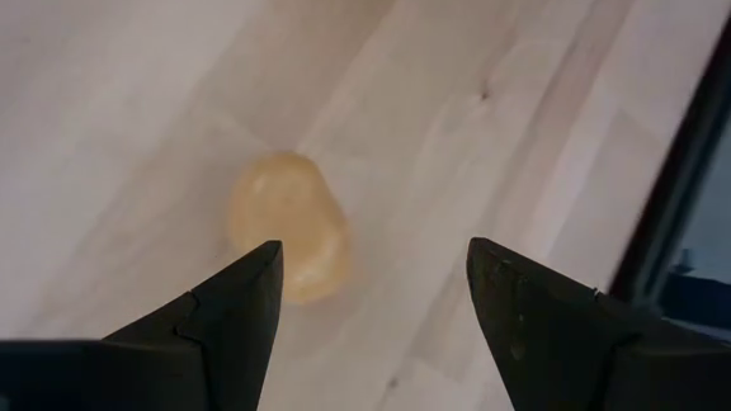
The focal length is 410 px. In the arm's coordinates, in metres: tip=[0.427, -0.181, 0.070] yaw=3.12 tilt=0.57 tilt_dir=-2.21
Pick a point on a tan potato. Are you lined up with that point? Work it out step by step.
Tan potato: at (283, 207)
Spot straight below the gripper: (322, 252)
Gap right in the picture ≈ -0.013 m
Gap up in the picture ≈ 0.016 m
Picture right, in the arm's axes = (cos(yaw), sin(yaw)) = (cos(3.12), sin(3.12)) = (-1.000, 0.022)
Picture up, in the arm's axes = (-sin(yaw), cos(yaw)) = (-0.022, -1.000)
Move = gap right × picture right + gap up × picture up = -0.013 × (-1.000, 0.022) + 0.016 × (-0.022, -1.000) = (0.013, -0.016) m
Goal = tip + move = (0.427, -0.181) + (0.013, -0.016) = (0.440, -0.197) m
Distance to move = √(0.013² + (-0.016)²) = 0.021 m
Lined up (within 0.02 m)? 0.021 ≥ 0.02, so no
